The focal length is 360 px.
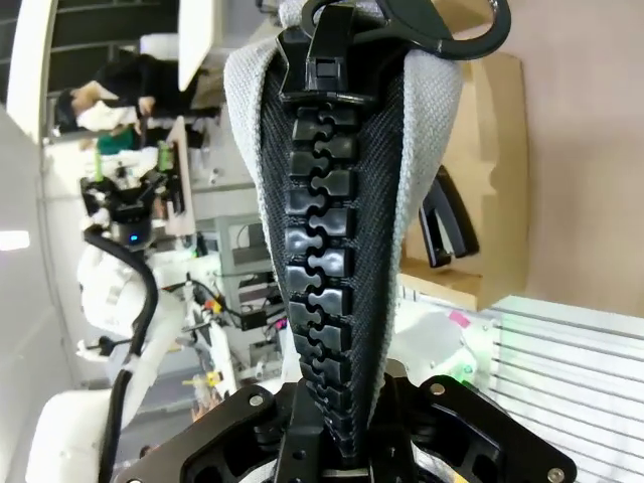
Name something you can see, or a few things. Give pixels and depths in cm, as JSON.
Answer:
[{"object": "chunky black zip", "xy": [322, 231], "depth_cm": 7.3}]

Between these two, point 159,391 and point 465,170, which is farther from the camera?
point 159,391

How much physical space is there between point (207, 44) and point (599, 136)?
4.422 ft

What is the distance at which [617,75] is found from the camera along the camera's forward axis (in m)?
0.216

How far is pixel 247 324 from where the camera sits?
1.924 metres

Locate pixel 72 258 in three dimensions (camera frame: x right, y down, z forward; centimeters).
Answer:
(-352.4, 14.1, 439.0)

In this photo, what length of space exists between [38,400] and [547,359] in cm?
393.1

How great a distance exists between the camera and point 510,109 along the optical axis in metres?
0.292

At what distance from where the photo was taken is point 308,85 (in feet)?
0.230

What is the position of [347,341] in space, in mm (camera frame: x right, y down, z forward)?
(5, 19, 74)

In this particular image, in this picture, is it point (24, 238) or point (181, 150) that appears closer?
point (181, 150)

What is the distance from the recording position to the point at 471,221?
0.392 m

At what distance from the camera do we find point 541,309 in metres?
0.460

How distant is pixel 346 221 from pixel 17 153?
16.017ft

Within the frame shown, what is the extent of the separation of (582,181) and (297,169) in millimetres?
316

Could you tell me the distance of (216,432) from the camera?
0.090 meters

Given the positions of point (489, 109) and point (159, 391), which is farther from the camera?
point (159, 391)

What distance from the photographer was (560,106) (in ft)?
0.896
